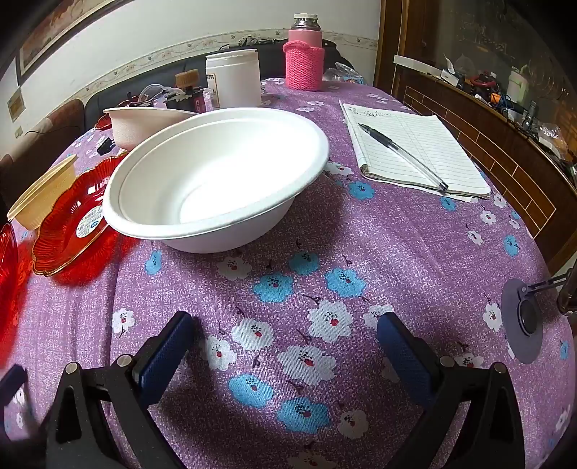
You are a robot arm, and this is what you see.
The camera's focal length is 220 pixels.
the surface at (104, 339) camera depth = 99 millimetres
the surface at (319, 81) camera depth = 361 millimetres
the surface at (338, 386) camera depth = 91 millimetres
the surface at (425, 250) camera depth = 139 millimetres
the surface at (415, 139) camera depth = 227 millimetres
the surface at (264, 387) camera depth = 92 millimetres
